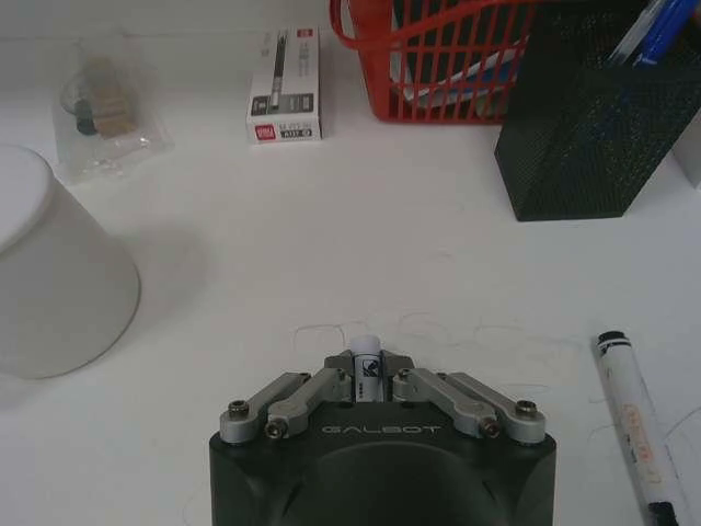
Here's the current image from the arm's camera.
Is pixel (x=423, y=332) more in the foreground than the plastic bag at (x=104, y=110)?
Yes.
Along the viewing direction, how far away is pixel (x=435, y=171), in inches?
12.6 inches.
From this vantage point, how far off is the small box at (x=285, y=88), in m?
0.352 meters.
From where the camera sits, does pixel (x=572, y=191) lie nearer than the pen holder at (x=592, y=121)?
No.
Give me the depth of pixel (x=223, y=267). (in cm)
27.8 centimeters.
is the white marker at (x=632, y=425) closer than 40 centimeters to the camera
Yes.
